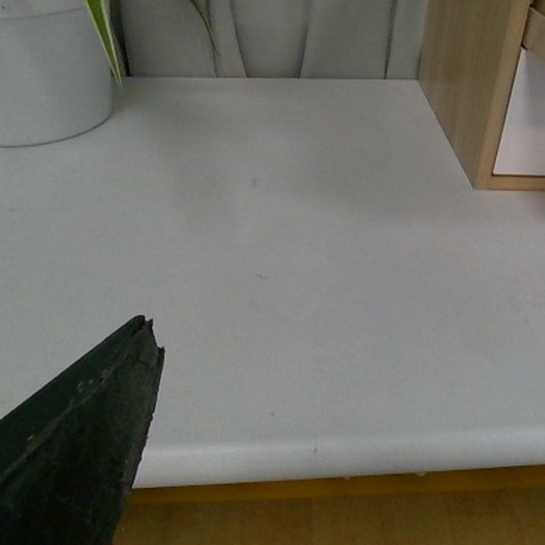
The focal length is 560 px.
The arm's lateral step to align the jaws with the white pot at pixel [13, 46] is 0.252 metres left.
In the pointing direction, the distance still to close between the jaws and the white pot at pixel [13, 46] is 0.361 metres.
